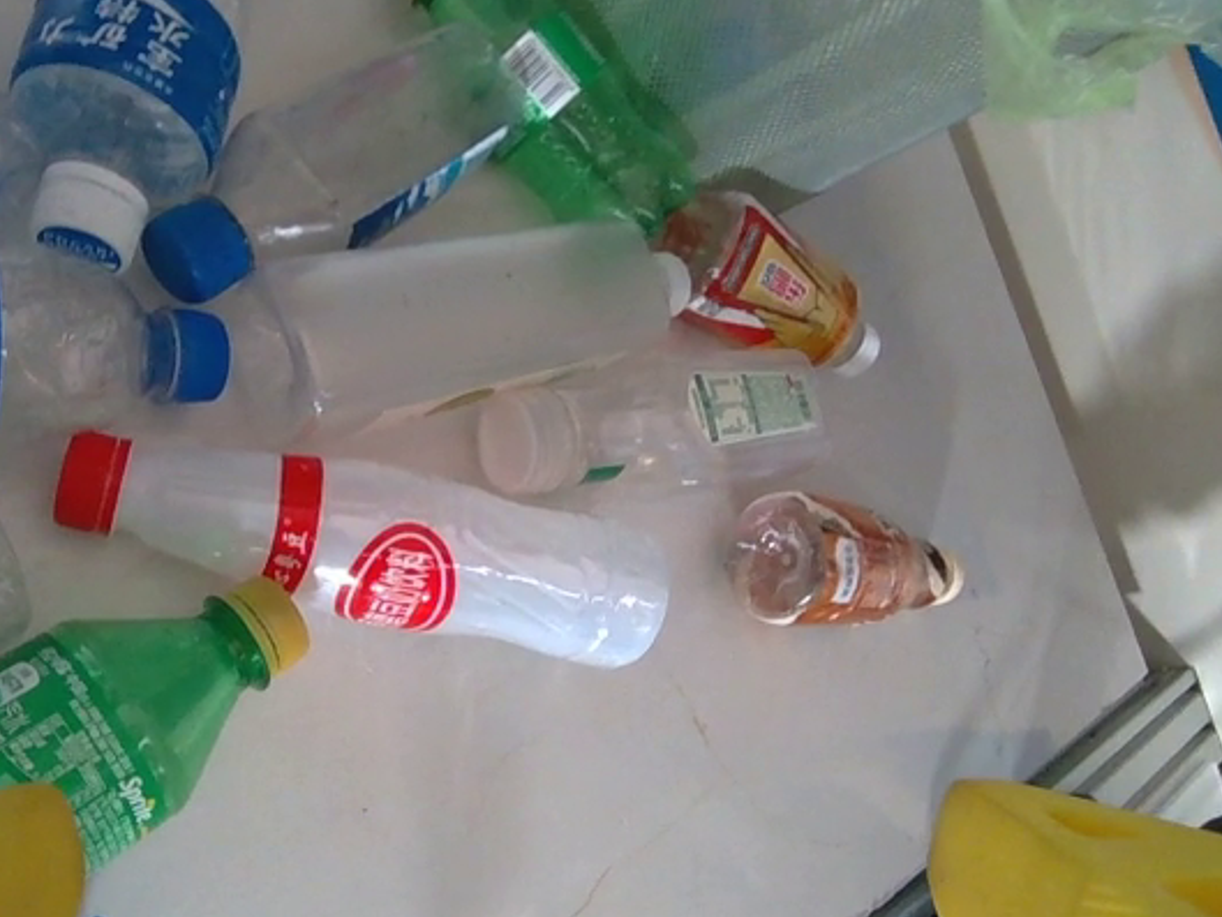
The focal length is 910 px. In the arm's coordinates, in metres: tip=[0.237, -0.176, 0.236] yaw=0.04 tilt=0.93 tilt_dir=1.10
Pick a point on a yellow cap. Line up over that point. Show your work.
Yellow cap: at (264, 608)
Where the gripper would land: (144, 812)
Offset right in the image: about 0.030 m
Offset up in the image: about 0.056 m
Image right, in the arm's axes = (cos(yaw), sin(yaw)) = (cos(0.04), sin(0.04)) = (0.999, 0.040)
Image up, in the arm's axes = (-sin(yaw), cos(yaw)) = (-0.040, 0.999)
Move = offset right * image right + offset up * image up = 0.030 * (0.999, 0.040) + 0.056 * (-0.040, 0.999) = (0.028, 0.057) m
New position = tip + move = (0.237, -0.176) + (0.028, 0.057) = (0.265, -0.119) m
Length of the move = sqrt(0.028^2 + 0.057^2) = 0.064 m
Lined up to begin with (within 0.02 m)? 0.064 >= 0.02, so no
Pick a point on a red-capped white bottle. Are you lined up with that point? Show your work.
Red-capped white bottle: at (382, 546)
Where the gripper would land: (144, 812)
Offset right in the image: about 0.063 m
Offset up in the image: about 0.078 m
Image right, in the arm's axes = (cos(yaw), sin(yaw)) = (cos(0.04), sin(0.04)) = (0.999, 0.040)
Image up, in the arm's axes = (-sin(yaw), cos(yaw)) = (-0.040, 0.999)
Move = offset right * image right + offset up * image up = 0.063 * (0.999, 0.040) + 0.078 * (-0.040, 0.999) = (0.060, 0.080) m
New position = tip + move = (0.237, -0.176) + (0.060, 0.080) = (0.297, -0.096) m
Length of the move = sqrt(0.060^2 + 0.080^2) = 0.100 m
Lined up (within 0.02 m)? 0.100 >= 0.02, so no
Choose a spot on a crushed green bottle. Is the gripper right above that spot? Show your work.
Crushed green bottle: at (587, 153)
Where the gripper would land: (144, 812)
Offset right in the image: about 0.154 m
Offset up in the image: about 0.264 m
Image right, in the arm's axes = (cos(yaw), sin(yaw)) = (cos(0.04), sin(0.04)) = (0.999, 0.040)
Image up, in the arm's axes = (-sin(yaw), cos(yaw)) = (-0.040, 0.999)
Move = offset right * image right + offset up * image up = 0.154 * (0.999, 0.040) + 0.264 * (-0.040, 0.999) = (0.143, 0.270) m
New position = tip + move = (0.237, -0.176) + (0.143, 0.270) = (0.380, 0.094) m
Length of the move = sqrt(0.143^2 + 0.270^2) = 0.306 m
Lined up (within 0.02 m)? 0.306 >= 0.02, so no
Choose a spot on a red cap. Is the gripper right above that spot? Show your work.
Red cap: at (95, 465)
Where the gripper would land: (144, 812)
Offset right in the image: about -0.019 m
Offset up in the image: about 0.097 m
Image right, in the arm's axes = (cos(yaw), sin(yaw)) = (cos(0.04), sin(0.04)) = (0.999, 0.040)
Image up, in the arm's axes = (-sin(yaw), cos(yaw)) = (-0.040, 0.999)
Move = offset right * image right + offset up * image up = -0.019 * (0.999, 0.040) + 0.097 * (-0.040, 0.999) = (-0.023, 0.096) m
New position = tip + move = (0.237, -0.176) + (-0.023, 0.096) = (0.214, -0.080) m
Length of the move = sqrt((-0.023)^2 + 0.096^2) = 0.099 m
Lined up (within 0.02 m)? 0.099 >= 0.02, so no
